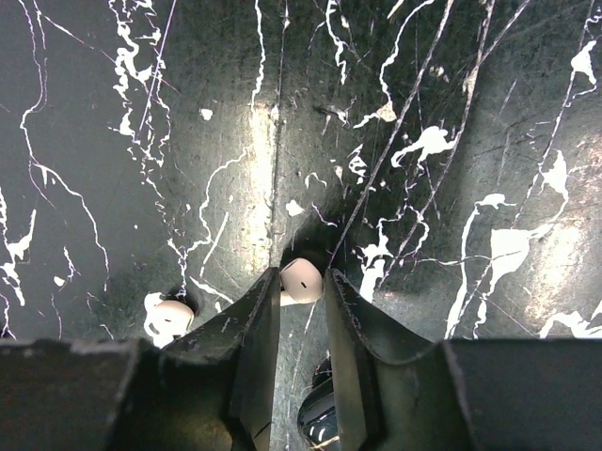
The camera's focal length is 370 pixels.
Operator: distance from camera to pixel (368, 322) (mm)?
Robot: 90
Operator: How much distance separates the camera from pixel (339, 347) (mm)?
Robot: 99
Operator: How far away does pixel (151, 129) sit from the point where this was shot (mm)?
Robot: 147
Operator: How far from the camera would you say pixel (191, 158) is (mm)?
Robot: 147
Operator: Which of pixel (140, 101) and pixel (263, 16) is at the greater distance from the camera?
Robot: pixel (140, 101)
